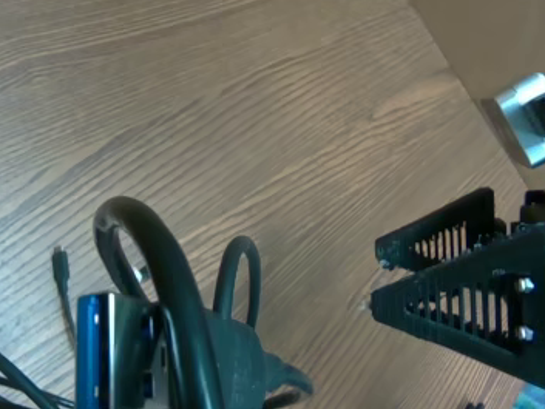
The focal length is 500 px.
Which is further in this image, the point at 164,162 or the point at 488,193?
the point at 164,162

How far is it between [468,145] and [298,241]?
1.340 feet

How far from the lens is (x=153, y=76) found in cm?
53.3

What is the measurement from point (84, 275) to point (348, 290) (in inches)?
11.97

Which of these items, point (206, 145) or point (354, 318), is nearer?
point (206, 145)

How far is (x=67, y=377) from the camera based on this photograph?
0.386 metres

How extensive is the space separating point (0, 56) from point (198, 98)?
203 millimetres

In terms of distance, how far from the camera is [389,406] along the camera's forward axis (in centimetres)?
56.8

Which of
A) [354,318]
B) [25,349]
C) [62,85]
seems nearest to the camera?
[25,349]

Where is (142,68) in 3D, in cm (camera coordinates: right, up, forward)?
(-13.9, 14.4, 52.8)

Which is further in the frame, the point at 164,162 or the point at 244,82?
the point at 244,82

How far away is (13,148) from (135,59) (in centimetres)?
16.9

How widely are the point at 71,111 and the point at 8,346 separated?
22.2 centimetres

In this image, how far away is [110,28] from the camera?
1.713 ft

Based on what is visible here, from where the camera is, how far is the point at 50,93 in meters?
0.459

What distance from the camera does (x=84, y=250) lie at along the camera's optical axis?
428mm

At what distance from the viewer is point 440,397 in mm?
616

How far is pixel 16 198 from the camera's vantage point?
409mm

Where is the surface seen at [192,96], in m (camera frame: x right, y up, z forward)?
(-0.090, 0.119, 0.554)

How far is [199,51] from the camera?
582 millimetres

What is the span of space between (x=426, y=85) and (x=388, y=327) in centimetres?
41.3

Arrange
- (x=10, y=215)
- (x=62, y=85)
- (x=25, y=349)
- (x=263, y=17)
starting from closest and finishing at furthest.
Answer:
1. (x=25, y=349)
2. (x=10, y=215)
3. (x=62, y=85)
4. (x=263, y=17)

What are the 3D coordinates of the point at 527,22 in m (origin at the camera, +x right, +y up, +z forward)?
(0.372, 0.267, 0.786)
